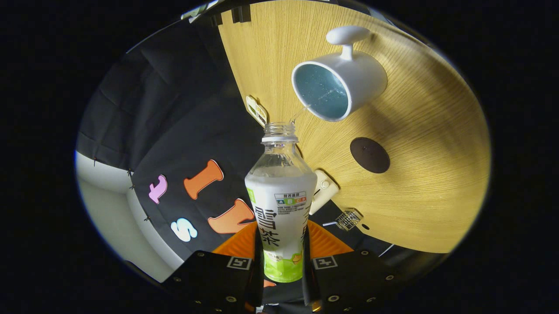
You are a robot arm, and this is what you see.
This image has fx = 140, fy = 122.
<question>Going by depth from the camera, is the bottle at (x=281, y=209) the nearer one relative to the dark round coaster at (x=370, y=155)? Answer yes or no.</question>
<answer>yes</answer>
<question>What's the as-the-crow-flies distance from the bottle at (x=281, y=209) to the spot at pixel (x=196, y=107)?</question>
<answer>1.258 meters</answer>
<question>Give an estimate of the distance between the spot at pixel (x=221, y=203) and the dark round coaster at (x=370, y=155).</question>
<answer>0.753 meters</answer>
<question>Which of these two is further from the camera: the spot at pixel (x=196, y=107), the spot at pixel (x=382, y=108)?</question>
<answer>the spot at pixel (x=196, y=107)</answer>
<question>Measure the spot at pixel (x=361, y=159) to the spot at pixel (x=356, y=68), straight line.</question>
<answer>0.277 meters</answer>
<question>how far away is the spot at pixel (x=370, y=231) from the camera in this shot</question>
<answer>0.567 meters</answer>
